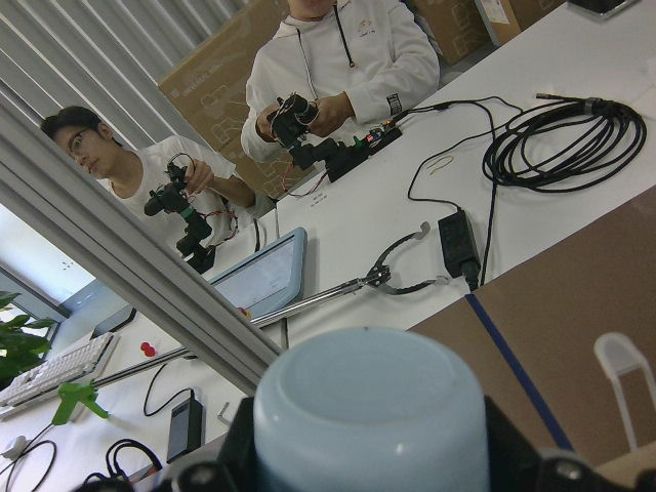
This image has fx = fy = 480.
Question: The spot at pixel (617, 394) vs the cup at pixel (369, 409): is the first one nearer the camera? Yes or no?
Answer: No

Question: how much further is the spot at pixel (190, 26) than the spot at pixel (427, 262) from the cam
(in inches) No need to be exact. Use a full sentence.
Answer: The additional distance from the camera to the spot at pixel (190, 26), beyond the spot at pixel (427, 262), is 84 inches.

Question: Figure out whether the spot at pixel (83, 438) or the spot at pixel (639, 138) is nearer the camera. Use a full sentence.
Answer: In the depth comparison of the spot at pixel (639, 138) and the spot at pixel (83, 438), the closer one is the spot at pixel (639, 138).

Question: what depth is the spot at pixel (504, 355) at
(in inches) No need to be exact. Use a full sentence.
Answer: The spot at pixel (504, 355) is at a depth of 19 inches.

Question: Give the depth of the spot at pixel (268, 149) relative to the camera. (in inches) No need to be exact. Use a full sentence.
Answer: The distance between the lens and the spot at pixel (268, 149) is 58 inches.

